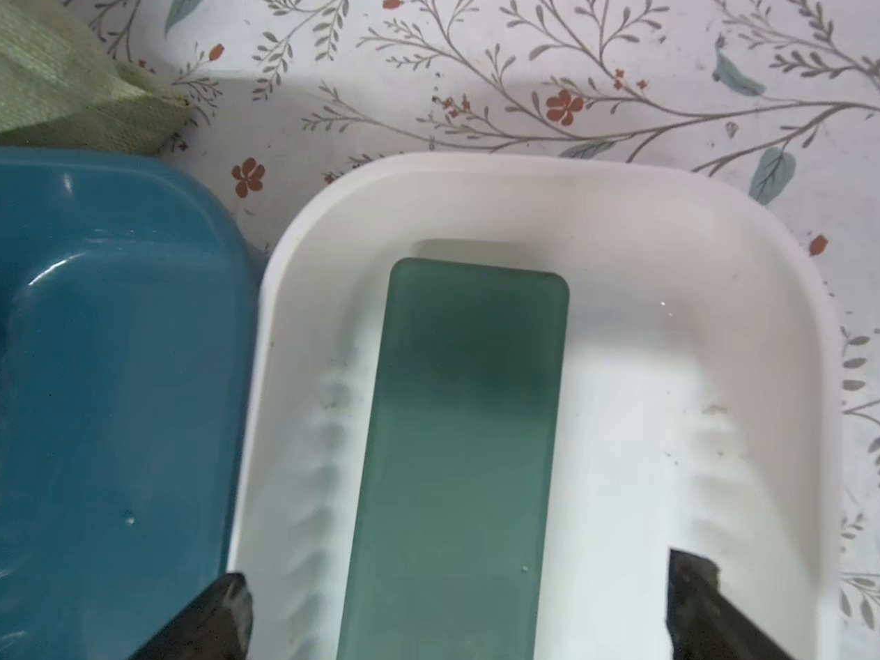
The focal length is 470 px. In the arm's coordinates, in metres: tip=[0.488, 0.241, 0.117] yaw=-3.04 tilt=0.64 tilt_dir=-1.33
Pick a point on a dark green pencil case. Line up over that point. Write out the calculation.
Dark green pencil case: pixel (448, 493)
Going straight down, the gripper lands at: (482, 527)
Error right in the image: about -0.012 m
Error up in the image: about 0.011 m
Image right, in the arm's axes = (cos(yaw), sin(yaw)) = (cos(-3.04), sin(-3.04)) = (-0.995, -0.101)
Image up, in the arm's axes = (-sin(yaw), cos(yaw)) = (0.101, -0.995)
Move = error right * image right + error up * image up = -0.012 * (-0.995, -0.101) + 0.011 * (0.101, -0.995) = (0.013, -0.010) m
New position = tip + move = (0.488, 0.241) + (0.013, -0.010) = (0.501, 0.231) m
Length of the move = sqrt(0.013^2 + (-0.010)^2) = 0.016 m
Lined up before the move (within 0.02 m)? 0.016 < 0.02, so yes
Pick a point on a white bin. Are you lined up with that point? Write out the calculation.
White bin: pixel (758, 362)
Going straight down, the gripper lands at: (482, 527)
Error right in the image: about 0.091 m
Error up in the image: about 0.053 m
Image right, in the arm's axes = (cos(yaw), sin(yaw)) = (cos(-3.04), sin(-3.04)) = (-0.995, -0.101)
Image up, in the arm's axes = (-sin(yaw), cos(yaw)) = (0.101, -0.995)
Move = error right * image right + error up * image up = 0.091 * (-0.995, -0.101) + 0.053 * (0.101, -0.995) = (-0.085, -0.062) m
New position = tip + move = (0.488, 0.241) + (-0.085, -0.062) = (0.403, 0.179) m
Length of the move = sqrt((-0.085)^2 + (-0.062)^2) = 0.105 m
Lined up (within 0.02 m)? 0.105 >= 0.02, so no
